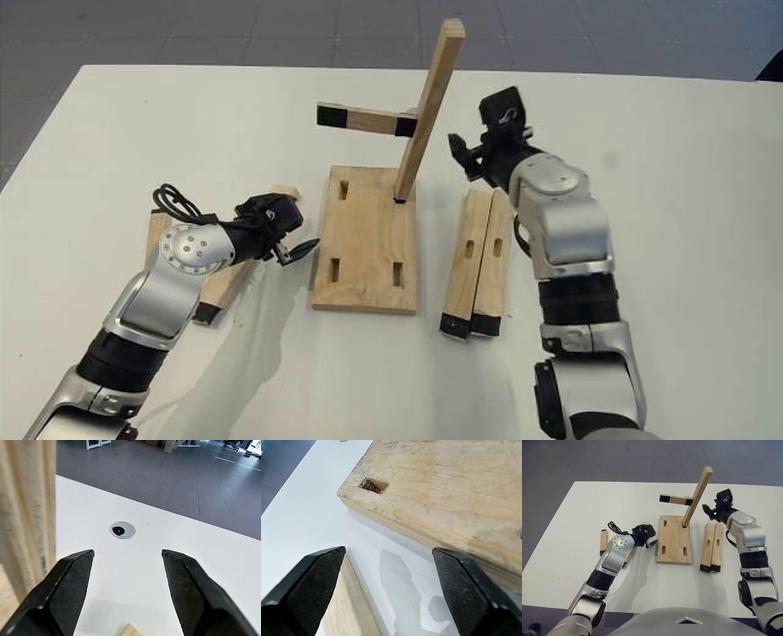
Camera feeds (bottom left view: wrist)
**Question:** Okay, the spot at column 88, row 572 versus the round metal grommet at pixel column 122, row 530: which one's closer to the camera?
1. the spot at column 88, row 572
2. the round metal grommet at pixel column 122, row 530
**Answer:** 1.

**Question:** please estimate depth for the spot at column 256, row 542
1. 324 mm
2. 189 mm
3. 957 mm
4. 557 mm
**Answer:** 1.

**Question:** Give me the range from the camera to the spot at column 152, row 609.
1. 70 mm
2. 112 mm
3. 291 mm
4. 181 mm
**Answer:** 4.

